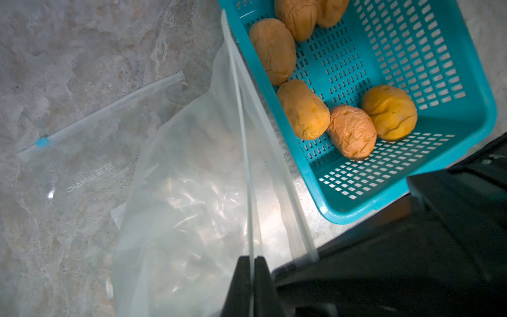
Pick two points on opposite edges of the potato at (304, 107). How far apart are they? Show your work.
Actual size ≈ 9.0 cm
Opposite edges: (292, 79), (318, 136)
Size in the image = √((318 - 292)² + (136 - 79)²) = 63 px
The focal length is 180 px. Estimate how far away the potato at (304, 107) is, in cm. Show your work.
Distance from the camera = focal length · actual size / size in the image = 180 · 9.0 / 63 = 25.7 cm
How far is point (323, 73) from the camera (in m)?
0.310
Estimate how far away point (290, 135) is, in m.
0.209
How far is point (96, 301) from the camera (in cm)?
28.9
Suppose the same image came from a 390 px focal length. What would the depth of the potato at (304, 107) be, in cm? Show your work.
Distance from the camera = focal length · actual size / size in the image = 390 · 9.0 / 63 = 55.7 cm
